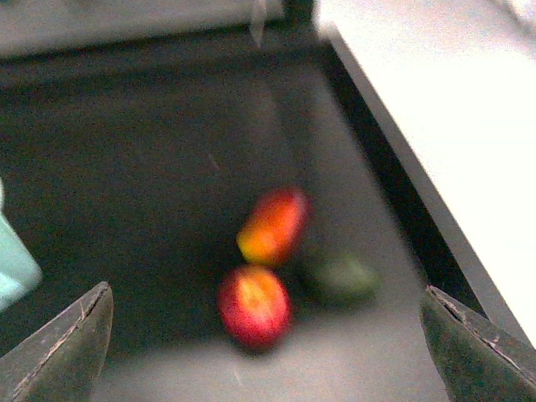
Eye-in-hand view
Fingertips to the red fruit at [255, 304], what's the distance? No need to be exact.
12 in
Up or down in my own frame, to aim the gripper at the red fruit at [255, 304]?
down
